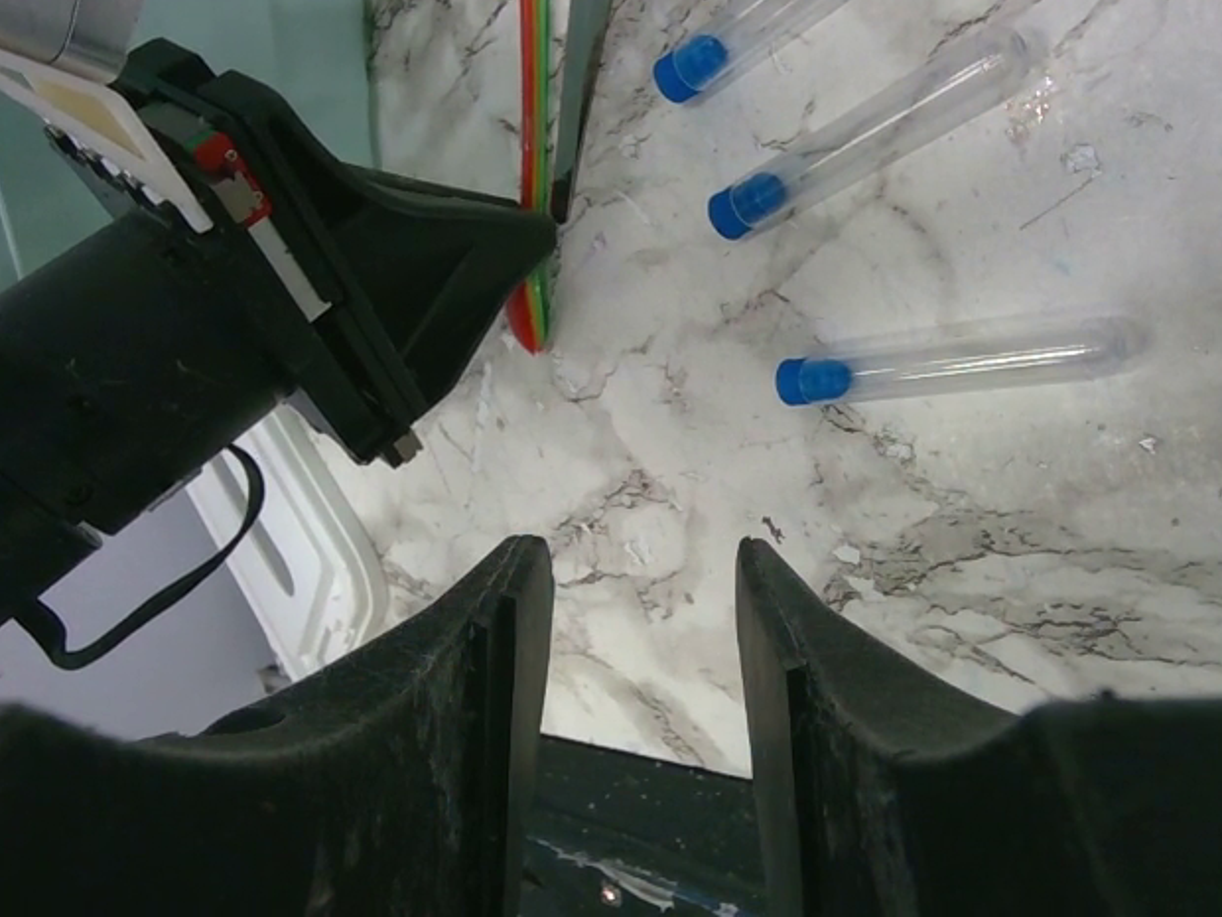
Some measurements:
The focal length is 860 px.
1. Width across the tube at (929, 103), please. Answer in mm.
15mm
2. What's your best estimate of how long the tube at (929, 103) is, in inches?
3.3in
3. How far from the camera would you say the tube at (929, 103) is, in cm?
18.3cm
